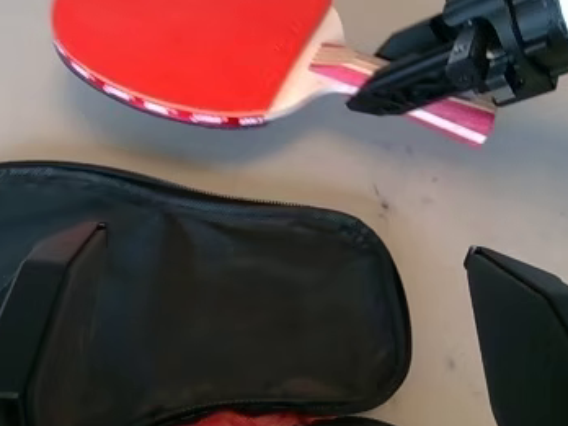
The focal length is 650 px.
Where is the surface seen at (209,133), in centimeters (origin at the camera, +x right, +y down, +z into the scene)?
(-4.5, -4.8, 38.8)

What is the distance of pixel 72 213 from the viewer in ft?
1.07

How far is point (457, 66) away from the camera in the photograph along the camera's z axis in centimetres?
30.7

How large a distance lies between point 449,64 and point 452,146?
90mm

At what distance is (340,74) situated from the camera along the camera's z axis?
0.37m

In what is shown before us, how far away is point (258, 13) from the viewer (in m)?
0.40

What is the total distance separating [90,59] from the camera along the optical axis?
351 mm

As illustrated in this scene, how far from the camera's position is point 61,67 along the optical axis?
0.42 meters

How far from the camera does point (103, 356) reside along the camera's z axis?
0.27m

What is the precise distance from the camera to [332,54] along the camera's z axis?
1.223ft

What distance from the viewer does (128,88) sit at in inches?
13.43

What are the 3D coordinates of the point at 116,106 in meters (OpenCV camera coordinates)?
(-0.104, -0.066, 0.397)

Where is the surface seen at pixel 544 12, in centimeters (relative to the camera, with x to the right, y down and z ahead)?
(11.3, -8.8, 29.2)
